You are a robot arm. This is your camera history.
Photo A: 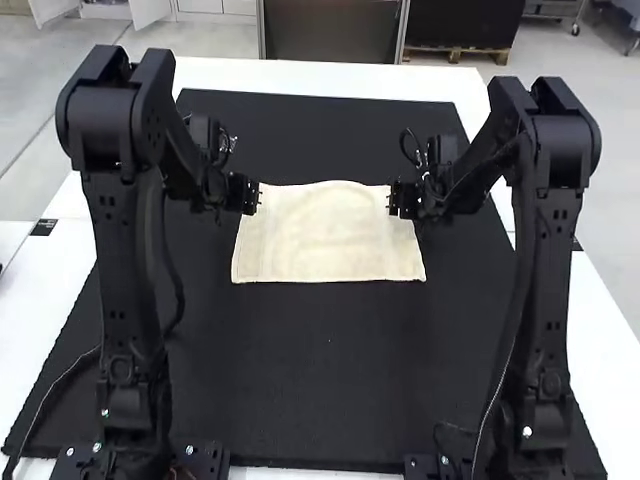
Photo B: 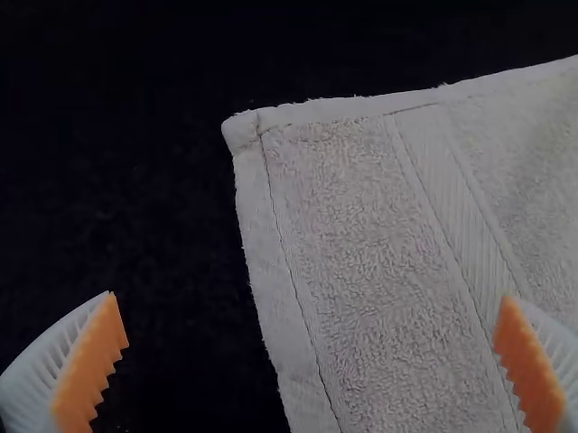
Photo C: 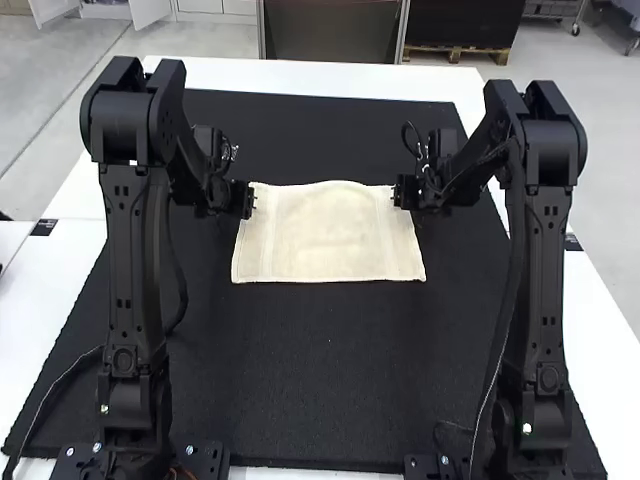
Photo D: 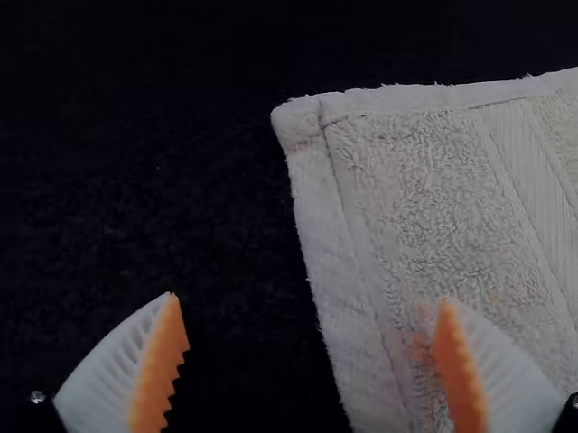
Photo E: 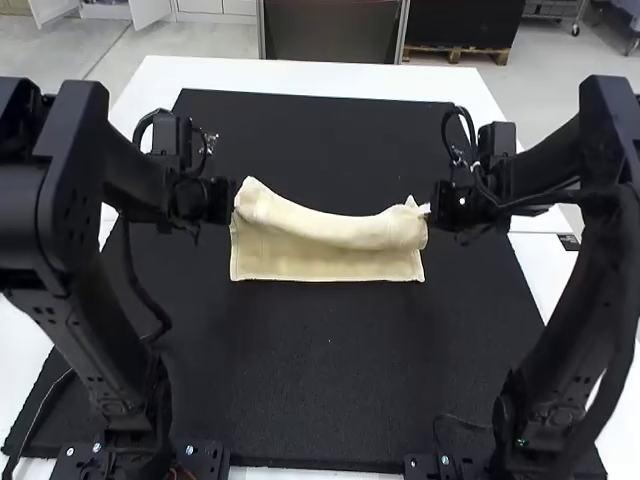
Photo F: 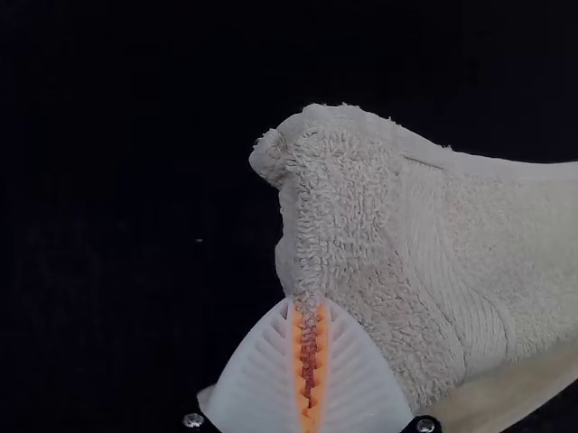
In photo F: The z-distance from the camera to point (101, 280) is 8.6 inches.
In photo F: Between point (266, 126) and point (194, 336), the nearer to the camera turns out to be point (194, 336).
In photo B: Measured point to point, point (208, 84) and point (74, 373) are 5.0 inches apart.
